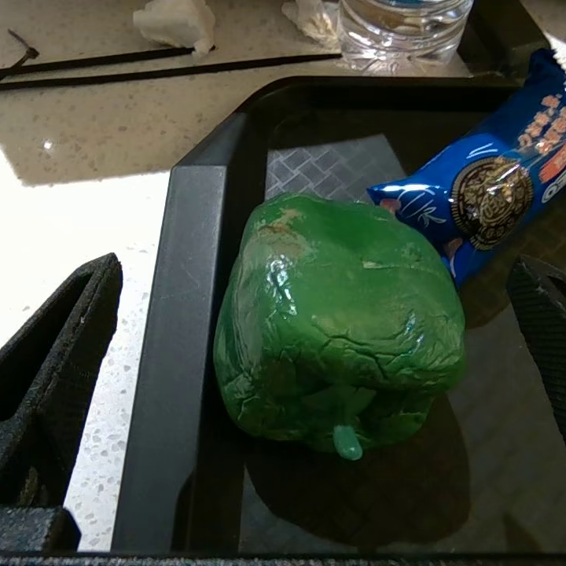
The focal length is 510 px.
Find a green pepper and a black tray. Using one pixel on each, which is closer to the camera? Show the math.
Green pepper: pixel (337, 328), depth ≈ 14.2 cm
Black tray: pixel (180, 314), depth ≈ 19.7 cm
Comparison: 14.2 < 19.7
Answer: green pepper
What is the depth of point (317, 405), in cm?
15.6
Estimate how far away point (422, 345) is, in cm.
14.5
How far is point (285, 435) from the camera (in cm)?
16.9
